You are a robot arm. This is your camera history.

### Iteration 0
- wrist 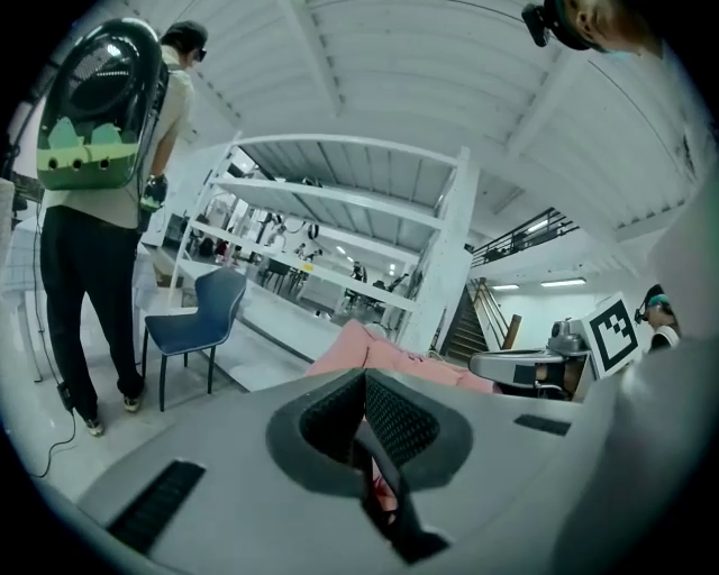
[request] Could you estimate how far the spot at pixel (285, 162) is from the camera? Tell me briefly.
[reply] Roughly 1.33 m.
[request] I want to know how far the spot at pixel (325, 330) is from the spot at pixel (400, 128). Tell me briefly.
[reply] Around 2.06 m, point to point.
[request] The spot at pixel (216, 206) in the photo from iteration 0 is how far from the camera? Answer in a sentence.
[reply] It's roughly 3.35 m from the lens.
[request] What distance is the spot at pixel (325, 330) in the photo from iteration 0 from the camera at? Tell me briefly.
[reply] 1.15 m from the camera.

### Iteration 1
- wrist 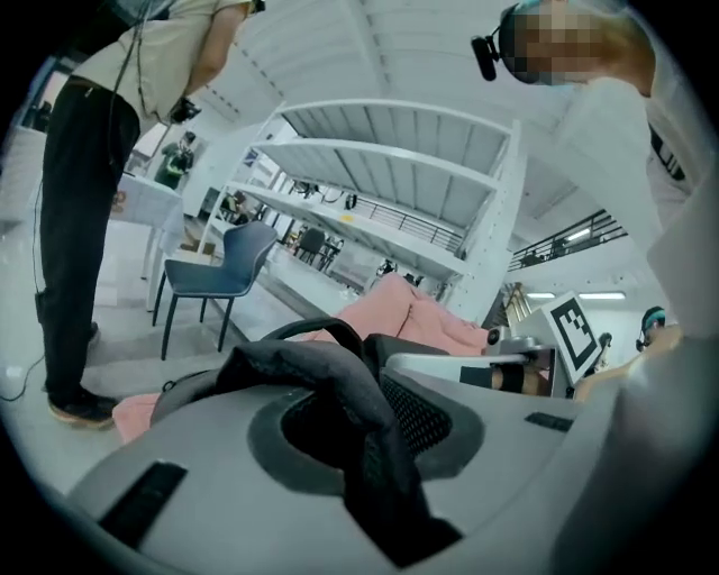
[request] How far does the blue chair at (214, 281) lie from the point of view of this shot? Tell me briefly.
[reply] Around 0.74 m.
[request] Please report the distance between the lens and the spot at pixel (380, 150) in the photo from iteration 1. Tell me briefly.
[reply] 0.72 m.
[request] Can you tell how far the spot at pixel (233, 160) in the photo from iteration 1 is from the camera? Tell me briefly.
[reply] 2.88 m from the camera.
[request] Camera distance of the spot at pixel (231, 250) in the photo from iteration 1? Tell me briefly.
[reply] Somewhere near 0.89 m.
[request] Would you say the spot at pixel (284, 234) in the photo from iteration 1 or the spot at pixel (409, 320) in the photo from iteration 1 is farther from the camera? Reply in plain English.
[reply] Farther: the spot at pixel (284, 234) in the photo from iteration 1
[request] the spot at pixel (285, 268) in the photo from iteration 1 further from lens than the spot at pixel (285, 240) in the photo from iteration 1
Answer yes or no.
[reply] no
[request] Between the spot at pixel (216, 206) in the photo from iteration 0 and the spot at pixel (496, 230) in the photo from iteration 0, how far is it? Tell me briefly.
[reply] Roughly 8.56 m.
